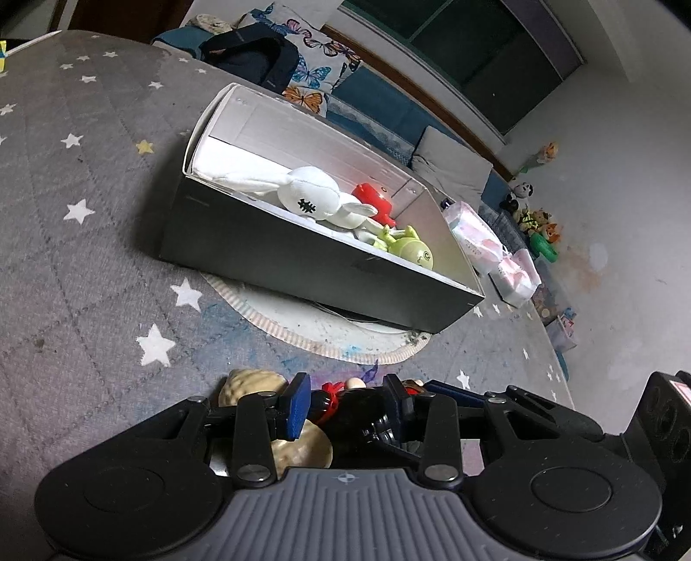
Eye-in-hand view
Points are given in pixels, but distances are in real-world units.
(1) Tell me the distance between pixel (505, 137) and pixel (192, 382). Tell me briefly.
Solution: approx 3.5 m
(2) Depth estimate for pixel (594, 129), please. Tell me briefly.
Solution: Estimated at 1.8 m.
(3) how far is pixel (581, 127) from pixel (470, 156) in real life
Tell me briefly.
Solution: Estimated: 1.3 m.
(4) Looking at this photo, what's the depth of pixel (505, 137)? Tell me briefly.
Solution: It's 2.7 m away.
